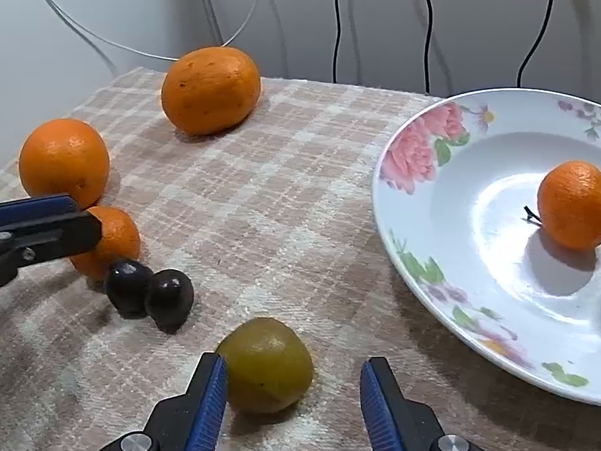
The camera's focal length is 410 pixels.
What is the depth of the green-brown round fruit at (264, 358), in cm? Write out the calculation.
Real span ≈ 3.1 cm
Endpoints: (255, 318), (277, 411)
Apparent span = √((277 − 255)² + (411 − 318)²) = 96 px
Depth = focal length × real span / apparent span = 410 × 3.1 / 96 = 13.2 cm
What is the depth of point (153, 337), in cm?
16.8
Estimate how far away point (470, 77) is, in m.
0.39
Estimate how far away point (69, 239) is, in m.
0.15
